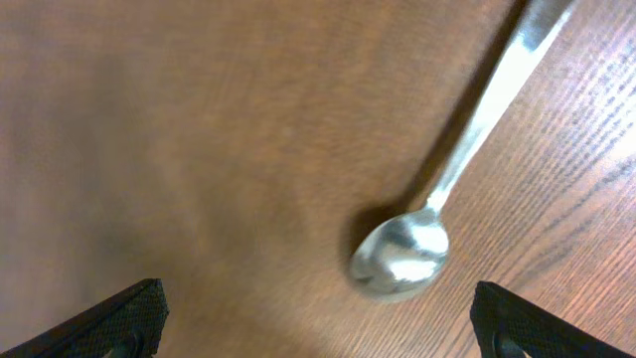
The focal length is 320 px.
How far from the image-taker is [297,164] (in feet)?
0.574

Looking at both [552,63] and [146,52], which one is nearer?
[552,63]

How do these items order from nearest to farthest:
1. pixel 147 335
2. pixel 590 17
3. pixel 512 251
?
pixel 147 335, pixel 590 17, pixel 512 251

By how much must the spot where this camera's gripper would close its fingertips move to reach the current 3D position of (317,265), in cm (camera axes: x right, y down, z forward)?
(0.2, 1.6, 9.2)

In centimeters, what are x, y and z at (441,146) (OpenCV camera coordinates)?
(6.3, -1.6, 16.1)

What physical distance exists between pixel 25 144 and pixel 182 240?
0.118 metres

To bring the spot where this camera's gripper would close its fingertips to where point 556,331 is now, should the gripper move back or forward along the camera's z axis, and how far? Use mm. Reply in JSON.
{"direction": "back", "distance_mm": 31}

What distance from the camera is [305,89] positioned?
0.166 m

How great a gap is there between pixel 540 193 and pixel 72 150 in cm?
26.6

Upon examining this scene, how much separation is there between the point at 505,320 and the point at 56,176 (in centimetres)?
24.8

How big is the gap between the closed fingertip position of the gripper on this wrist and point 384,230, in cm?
8.6

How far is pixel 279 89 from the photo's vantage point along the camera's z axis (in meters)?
0.168

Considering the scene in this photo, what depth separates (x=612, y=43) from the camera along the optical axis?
140mm

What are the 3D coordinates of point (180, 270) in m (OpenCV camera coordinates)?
(-0.086, 0.059, 0.204)

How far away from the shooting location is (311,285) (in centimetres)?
19.1

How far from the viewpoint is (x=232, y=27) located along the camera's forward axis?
0.165 m

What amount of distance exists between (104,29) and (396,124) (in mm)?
167

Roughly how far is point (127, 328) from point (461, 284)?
0.530 ft

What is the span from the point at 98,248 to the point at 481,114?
0.794 feet

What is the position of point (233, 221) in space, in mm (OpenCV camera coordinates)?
(-48, 26, 190)

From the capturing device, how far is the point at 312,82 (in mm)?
164

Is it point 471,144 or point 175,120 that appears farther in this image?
point 175,120

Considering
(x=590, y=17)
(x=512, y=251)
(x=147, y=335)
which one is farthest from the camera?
(x=512, y=251)

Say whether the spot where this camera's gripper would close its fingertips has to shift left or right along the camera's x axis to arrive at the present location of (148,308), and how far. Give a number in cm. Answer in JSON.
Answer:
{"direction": "left", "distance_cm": 4.5}

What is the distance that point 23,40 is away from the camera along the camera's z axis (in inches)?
7.34

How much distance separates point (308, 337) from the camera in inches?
7.85
